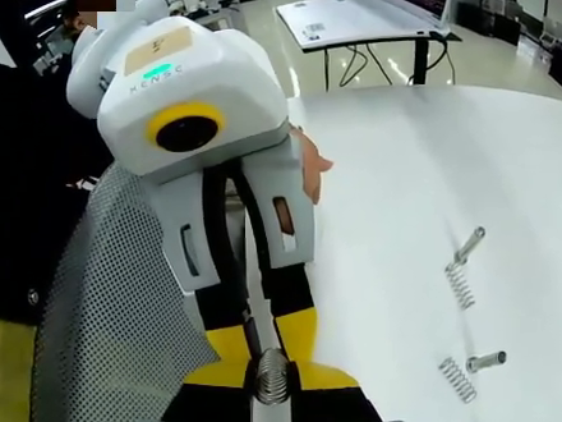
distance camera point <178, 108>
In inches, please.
About 3.0 in.

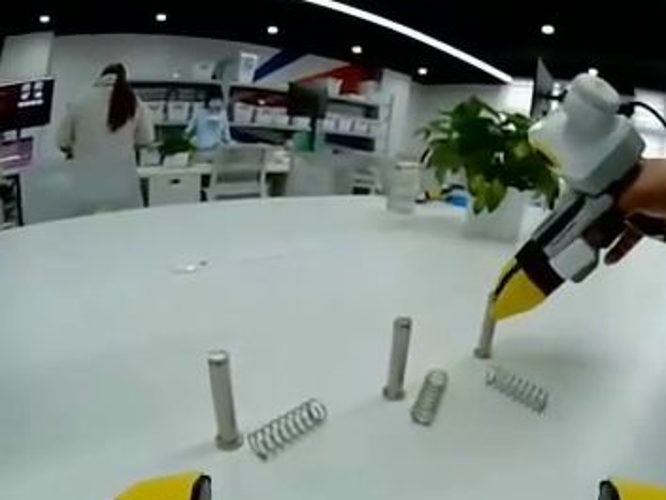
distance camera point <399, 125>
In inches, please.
About 259.4 in.

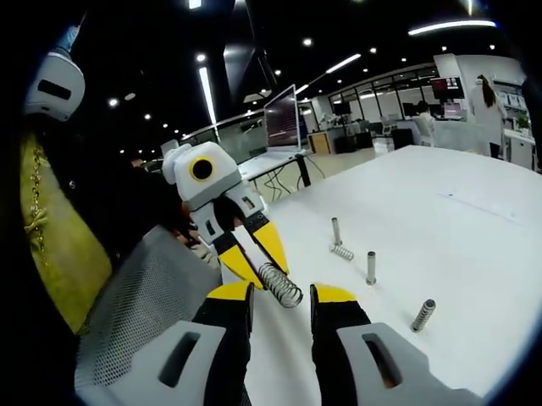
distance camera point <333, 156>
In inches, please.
About 183.9 in.

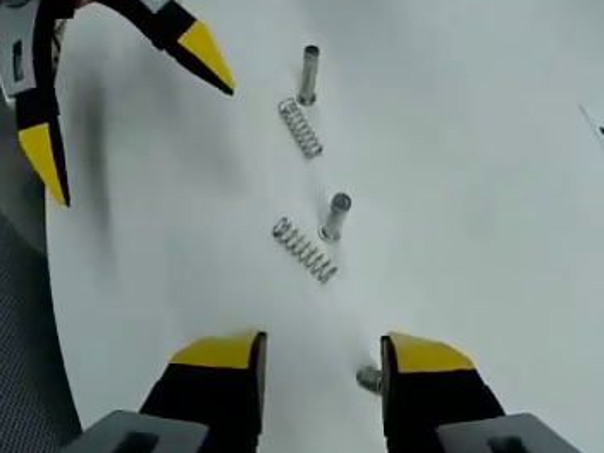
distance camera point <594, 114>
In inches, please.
About 12.8 in.

